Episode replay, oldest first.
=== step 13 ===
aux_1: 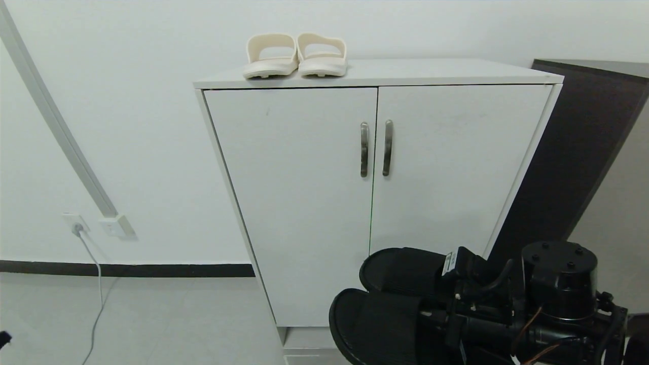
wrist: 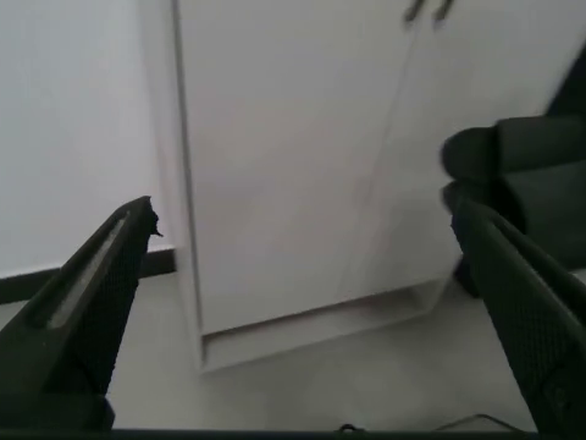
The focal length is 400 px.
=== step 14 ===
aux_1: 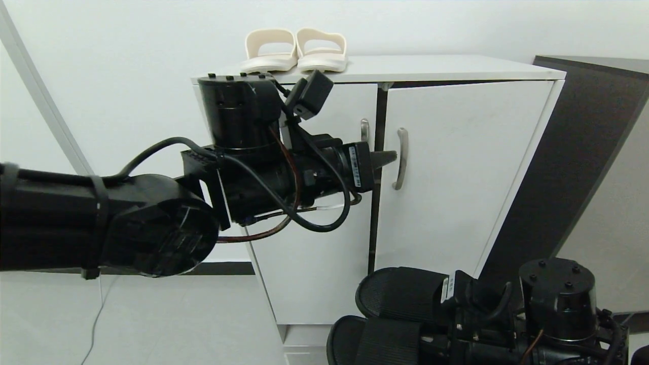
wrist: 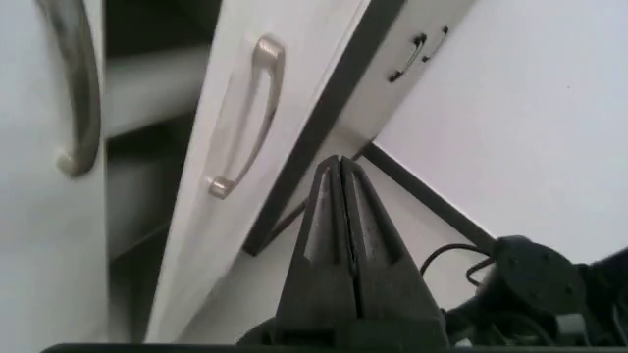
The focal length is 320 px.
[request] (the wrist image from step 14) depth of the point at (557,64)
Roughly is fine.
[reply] around 82 cm
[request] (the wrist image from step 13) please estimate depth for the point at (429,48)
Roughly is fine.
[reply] around 39 cm
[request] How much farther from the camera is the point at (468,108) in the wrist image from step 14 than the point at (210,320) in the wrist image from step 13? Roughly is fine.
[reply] 44 cm
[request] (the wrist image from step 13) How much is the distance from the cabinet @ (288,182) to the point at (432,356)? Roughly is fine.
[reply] around 48 cm
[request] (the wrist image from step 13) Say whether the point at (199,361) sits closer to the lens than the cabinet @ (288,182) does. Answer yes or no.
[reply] no
